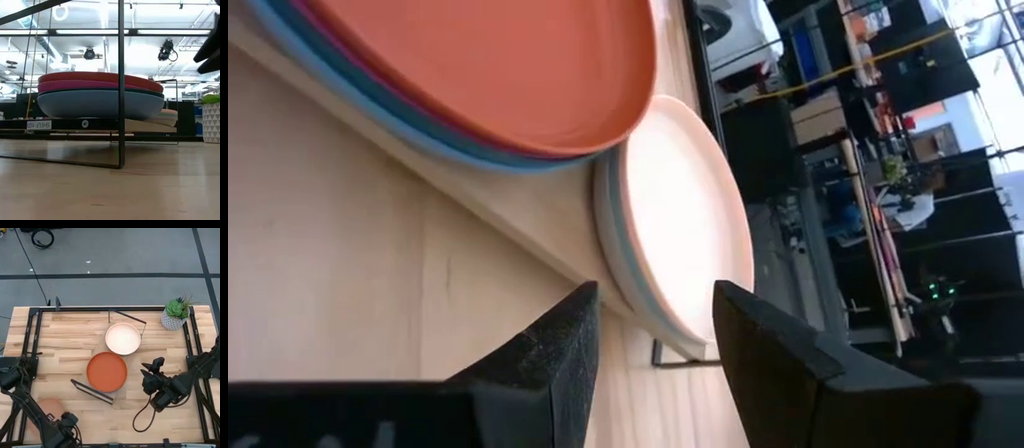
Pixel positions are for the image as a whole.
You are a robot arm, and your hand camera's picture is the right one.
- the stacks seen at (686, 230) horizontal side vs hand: Right
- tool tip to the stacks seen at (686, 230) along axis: 200 mm
